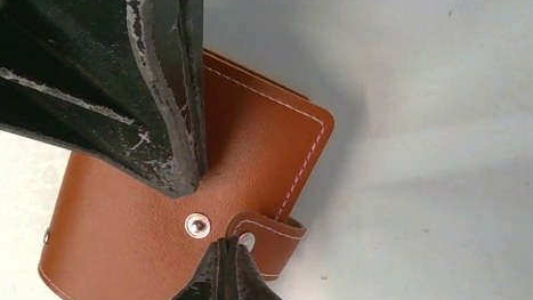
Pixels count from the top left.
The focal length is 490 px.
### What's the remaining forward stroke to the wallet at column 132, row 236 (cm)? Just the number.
1.4

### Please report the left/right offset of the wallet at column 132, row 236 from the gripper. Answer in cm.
3.2 left

